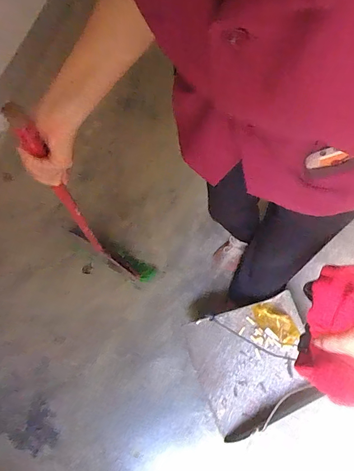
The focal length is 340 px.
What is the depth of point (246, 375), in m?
0.905
